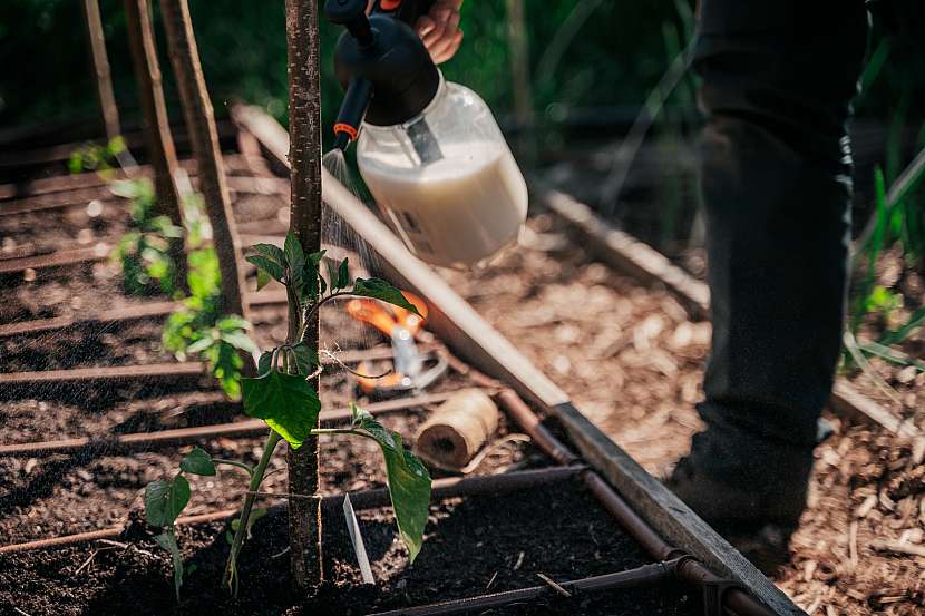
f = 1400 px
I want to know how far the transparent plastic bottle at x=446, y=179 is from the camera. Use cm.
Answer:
Maybe 146.5 centimeters.
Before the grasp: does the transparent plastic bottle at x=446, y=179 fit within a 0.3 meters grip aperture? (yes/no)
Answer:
Yes.
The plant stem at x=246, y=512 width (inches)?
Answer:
0.3 inches
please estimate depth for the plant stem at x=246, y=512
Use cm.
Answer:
Somewhere near 127.7 centimeters.
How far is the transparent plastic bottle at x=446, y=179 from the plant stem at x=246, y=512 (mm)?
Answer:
Just about 413 millimeters.
